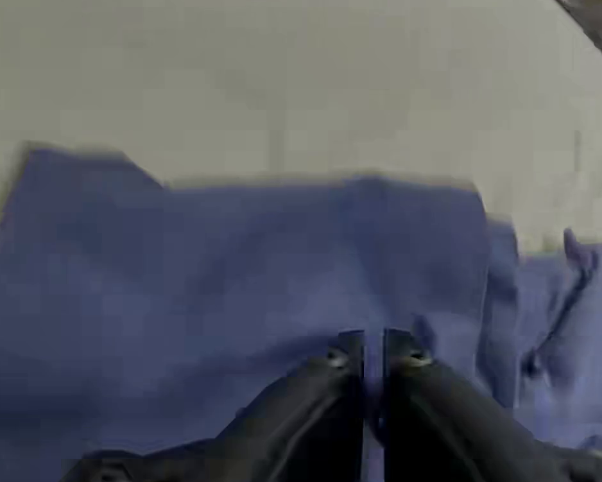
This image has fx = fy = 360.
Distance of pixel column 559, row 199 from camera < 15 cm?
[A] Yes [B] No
[B]
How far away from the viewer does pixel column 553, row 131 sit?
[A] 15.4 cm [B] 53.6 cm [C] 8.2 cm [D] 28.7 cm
[D]
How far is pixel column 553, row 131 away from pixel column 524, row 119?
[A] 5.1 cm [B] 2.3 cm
[A]
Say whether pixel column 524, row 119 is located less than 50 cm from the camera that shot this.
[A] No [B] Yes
[B]
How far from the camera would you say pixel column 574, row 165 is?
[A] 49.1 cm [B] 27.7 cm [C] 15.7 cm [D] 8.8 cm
[B]
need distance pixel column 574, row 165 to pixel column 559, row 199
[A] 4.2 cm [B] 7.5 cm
[B]
